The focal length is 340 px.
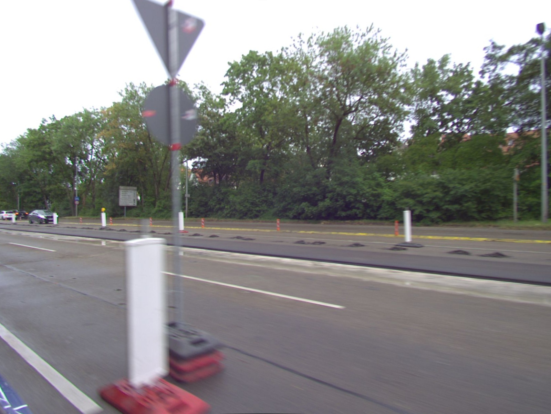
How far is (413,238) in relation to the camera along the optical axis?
1537cm

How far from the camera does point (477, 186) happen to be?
20.8 metres

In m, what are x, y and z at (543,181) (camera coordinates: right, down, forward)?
(15.47, -1.43, 20.35)

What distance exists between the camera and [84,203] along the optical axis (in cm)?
5925

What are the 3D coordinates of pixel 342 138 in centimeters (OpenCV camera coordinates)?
(522, -514, 2688)

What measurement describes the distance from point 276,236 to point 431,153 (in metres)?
14.7

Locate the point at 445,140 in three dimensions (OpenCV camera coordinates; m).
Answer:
(14.72, -5.55, 30.28)

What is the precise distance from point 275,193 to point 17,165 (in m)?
60.0

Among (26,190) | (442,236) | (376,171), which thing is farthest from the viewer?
(26,190)

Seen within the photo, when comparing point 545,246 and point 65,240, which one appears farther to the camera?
point 65,240

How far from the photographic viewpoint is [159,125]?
3.24 metres

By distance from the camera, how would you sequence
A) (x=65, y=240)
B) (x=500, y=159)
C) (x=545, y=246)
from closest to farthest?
(x=545, y=246) → (x=65, y=240) → (x=500, y=159)

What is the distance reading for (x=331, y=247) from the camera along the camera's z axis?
40.3 feet

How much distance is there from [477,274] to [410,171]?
19455mm

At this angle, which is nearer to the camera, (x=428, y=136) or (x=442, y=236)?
(x=442, y=236)

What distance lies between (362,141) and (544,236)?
65.5 ft

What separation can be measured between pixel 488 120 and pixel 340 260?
1964 centimetres

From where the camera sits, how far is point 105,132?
4465 centimetres

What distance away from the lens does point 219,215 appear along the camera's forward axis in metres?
35.9

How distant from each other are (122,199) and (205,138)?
68.7ft

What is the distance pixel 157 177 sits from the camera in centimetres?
4523

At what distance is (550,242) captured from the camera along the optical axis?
12.7 m

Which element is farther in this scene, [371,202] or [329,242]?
[371,202]
